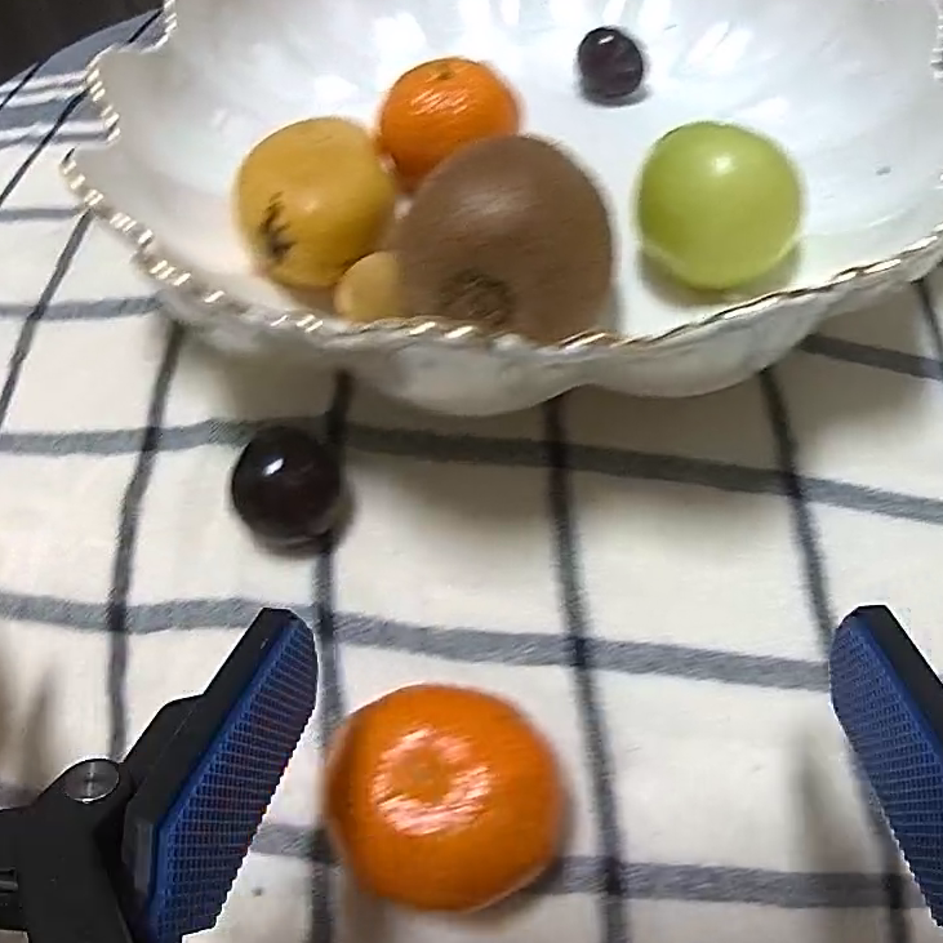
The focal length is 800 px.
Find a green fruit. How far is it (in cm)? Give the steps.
Location: (717, 205)
Opposite edges: (634, 212), (804, 212)
Size in the image = 804 − 634 = 170 px
Actual size ≈ 4.7 cm
Depth = focal length × actual size / size in the image = 800 × 4.7 / 170 = 22.1 cm
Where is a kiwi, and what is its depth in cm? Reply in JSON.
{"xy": [508, 250], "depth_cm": 17.8}
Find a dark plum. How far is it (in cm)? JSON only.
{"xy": [289, 484], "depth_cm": 17.9}
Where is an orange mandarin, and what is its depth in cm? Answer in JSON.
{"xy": [446, 795], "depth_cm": 12.5}
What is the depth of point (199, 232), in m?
0.215
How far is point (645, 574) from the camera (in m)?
0.189
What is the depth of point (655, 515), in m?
0.199
